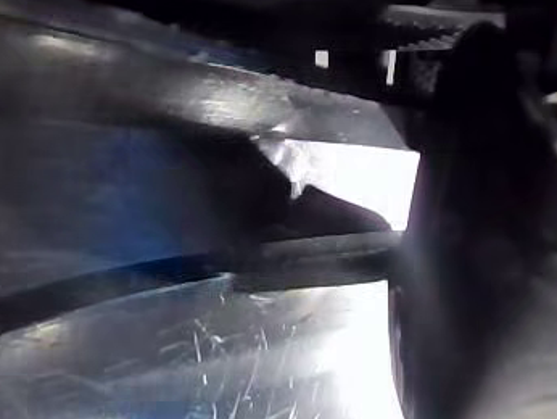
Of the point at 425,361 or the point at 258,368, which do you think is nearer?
the point at 425,361

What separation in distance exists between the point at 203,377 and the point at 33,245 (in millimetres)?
47

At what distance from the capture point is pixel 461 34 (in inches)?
2.46

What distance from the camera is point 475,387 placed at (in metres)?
0.072

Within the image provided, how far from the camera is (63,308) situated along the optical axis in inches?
3.84

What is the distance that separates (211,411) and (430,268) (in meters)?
0.068

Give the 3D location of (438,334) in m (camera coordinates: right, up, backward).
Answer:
(0.025, -0.019, -0.075)

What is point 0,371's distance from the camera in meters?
0.095

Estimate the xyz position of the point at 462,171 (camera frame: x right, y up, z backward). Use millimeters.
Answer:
(25, 5, -64)

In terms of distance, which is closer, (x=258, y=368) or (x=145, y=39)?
(x=145, y=39)

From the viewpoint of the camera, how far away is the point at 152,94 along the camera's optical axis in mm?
77

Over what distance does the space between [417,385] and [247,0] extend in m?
0.066

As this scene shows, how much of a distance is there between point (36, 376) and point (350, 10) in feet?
0.292

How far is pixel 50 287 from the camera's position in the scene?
0.095 metres

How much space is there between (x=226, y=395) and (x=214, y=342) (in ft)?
0.048

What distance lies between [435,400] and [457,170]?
3.9cm

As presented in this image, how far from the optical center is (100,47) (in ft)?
0.221

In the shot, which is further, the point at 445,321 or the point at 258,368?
the point at 258,368

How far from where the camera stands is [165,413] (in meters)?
0.111

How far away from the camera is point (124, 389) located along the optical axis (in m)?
0.107

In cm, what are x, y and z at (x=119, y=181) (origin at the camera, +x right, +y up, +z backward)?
(-2.8, 0.5, -8.8)
